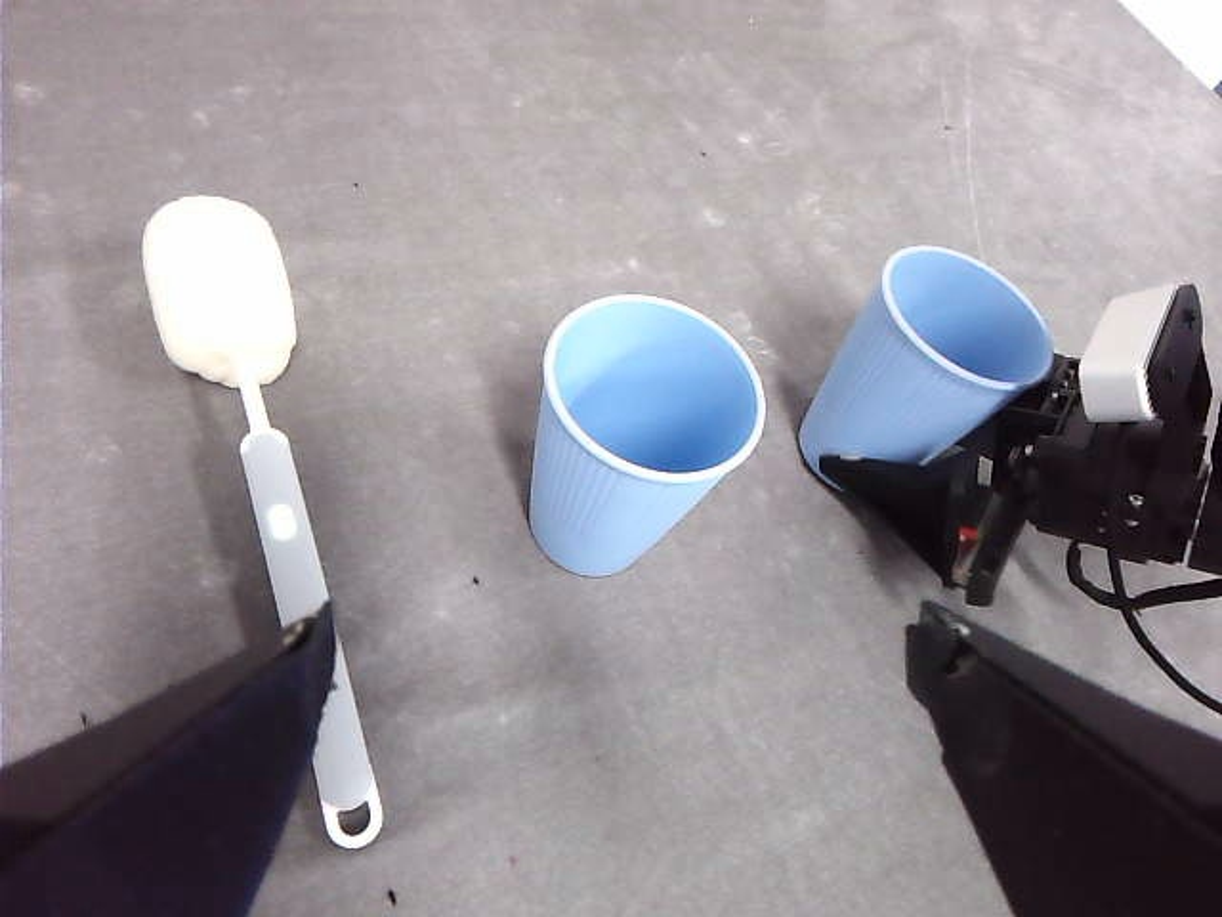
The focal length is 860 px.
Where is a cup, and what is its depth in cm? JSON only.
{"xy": [652, 405], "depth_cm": 37.6}
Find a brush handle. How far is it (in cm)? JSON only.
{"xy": [346, 782], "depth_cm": 31.0}
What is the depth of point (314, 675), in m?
0.121
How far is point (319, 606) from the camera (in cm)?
32.9
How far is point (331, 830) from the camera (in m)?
0.303
